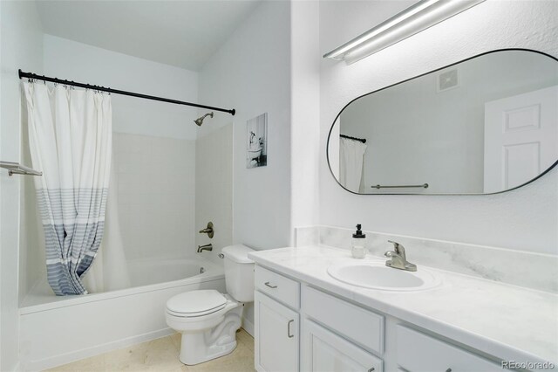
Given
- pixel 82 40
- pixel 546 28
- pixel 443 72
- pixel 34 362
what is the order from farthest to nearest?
pixel 82 40, pixel 34 362, pixel 443 72, pixel 546 28

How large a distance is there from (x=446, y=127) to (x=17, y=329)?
2.74 metres

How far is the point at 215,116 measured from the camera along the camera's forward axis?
297cm

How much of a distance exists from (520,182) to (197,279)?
225 centimetres

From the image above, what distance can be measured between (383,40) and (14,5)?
88.2 inches

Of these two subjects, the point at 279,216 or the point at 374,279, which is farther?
the point at 279,216

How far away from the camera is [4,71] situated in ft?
4.84

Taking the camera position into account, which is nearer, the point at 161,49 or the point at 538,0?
the point at 538,0

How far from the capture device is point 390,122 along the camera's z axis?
156cm

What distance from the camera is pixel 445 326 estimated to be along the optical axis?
28.9 inches

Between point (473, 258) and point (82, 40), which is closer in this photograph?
point (473, 258)

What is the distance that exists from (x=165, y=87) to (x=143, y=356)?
9.24 feet

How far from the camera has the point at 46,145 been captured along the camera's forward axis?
1.88 m

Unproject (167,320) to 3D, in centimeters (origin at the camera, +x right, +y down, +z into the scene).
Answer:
(-74, 90, 179)

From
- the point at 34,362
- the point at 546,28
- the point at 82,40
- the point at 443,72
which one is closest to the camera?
the point at 546,28

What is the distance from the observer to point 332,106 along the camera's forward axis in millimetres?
1896

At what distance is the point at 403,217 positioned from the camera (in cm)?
147

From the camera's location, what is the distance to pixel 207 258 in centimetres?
304

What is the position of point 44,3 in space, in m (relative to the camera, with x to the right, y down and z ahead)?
(-1.92, -1.49, 2.21)

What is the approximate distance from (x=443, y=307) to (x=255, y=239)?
1.55 meters

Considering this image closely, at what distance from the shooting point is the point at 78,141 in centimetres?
200

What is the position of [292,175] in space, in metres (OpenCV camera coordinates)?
(0.09, -0.08, 1.86)

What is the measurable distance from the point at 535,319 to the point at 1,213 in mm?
2268
